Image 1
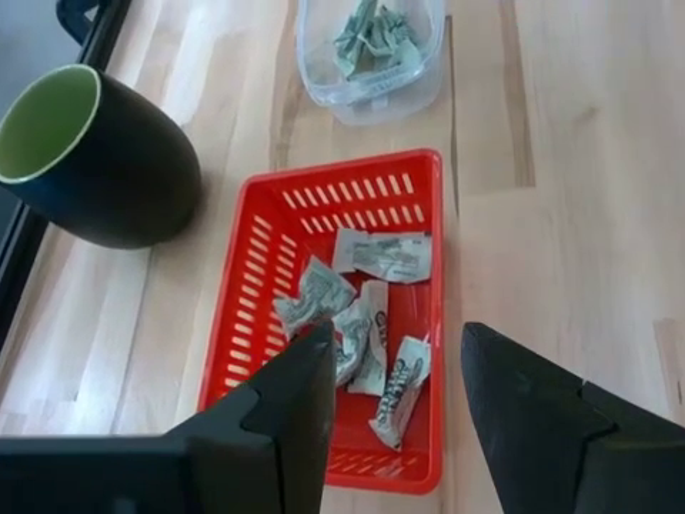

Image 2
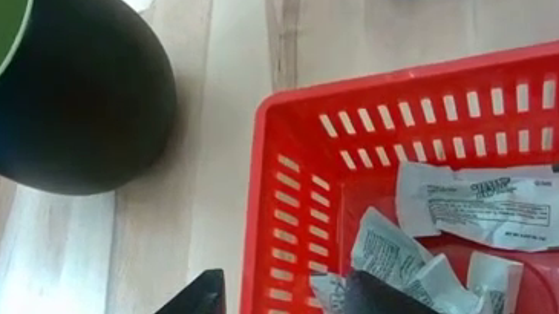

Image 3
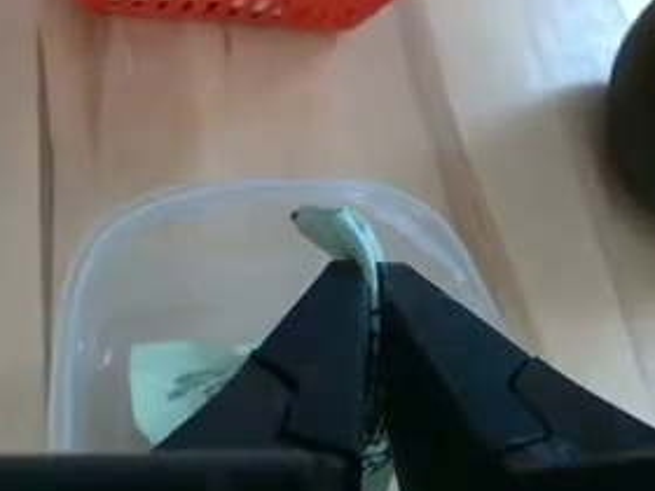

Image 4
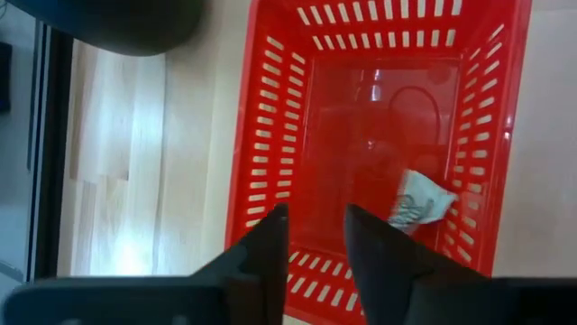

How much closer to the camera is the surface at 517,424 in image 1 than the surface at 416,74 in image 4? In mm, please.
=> 86
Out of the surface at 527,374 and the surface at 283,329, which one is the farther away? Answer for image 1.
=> surface at 283,329
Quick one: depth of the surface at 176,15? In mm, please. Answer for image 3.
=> 222
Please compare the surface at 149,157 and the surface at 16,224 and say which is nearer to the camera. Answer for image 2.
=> surface at 149,157
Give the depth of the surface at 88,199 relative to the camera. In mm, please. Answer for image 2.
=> 281
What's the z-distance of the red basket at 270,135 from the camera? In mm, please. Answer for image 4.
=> 163
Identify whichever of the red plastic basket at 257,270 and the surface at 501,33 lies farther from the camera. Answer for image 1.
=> surface at 501,33
